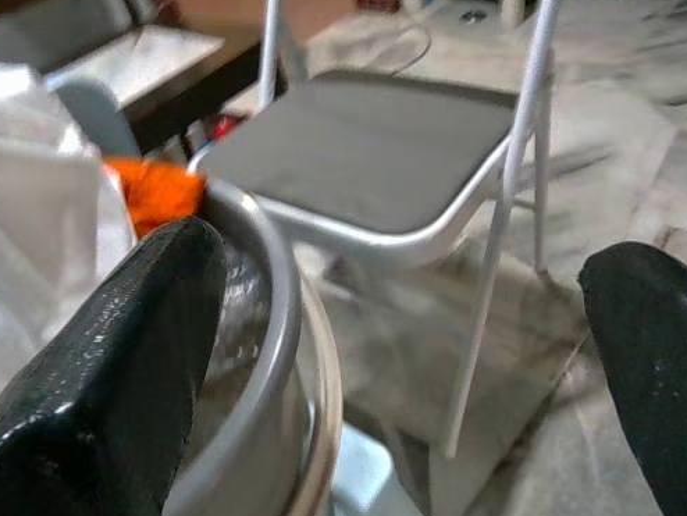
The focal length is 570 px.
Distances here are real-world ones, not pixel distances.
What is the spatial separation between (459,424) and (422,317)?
0.254m

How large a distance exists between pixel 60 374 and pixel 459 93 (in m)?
0.821

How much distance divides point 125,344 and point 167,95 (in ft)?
2.987

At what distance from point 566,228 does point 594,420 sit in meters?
0.413

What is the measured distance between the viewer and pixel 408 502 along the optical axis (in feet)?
2.197

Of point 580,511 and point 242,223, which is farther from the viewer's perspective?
point 580,511

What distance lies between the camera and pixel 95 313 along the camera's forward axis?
7.0cm

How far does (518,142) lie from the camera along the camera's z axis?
68.1cm

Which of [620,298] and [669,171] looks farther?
[669,171]

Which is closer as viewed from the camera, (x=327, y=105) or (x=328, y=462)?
(x=328, y=462)

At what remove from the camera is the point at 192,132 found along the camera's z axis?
3.215 feet

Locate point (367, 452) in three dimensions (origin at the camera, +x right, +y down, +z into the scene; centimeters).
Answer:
(2.6, 20.7, 59.2)

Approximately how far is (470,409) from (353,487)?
377mm

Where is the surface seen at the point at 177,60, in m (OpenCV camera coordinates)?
(-0.292, -0.347, 0.987)

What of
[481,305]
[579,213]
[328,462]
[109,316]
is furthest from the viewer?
[579,213]

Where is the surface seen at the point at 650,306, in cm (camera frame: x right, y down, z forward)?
(4.4, 0.7, 7.9)

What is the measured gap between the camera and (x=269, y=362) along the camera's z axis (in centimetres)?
29.7

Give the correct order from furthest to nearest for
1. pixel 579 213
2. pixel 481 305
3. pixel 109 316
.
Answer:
pixel 579 213
pixel 481 305
pixel 109 316

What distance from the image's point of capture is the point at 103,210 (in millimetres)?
366

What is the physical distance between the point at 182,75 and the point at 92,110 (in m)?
0.456

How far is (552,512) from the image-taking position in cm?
77.2

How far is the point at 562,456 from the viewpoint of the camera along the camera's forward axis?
820 millimetres

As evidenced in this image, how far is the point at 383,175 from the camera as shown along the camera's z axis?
67.8cm
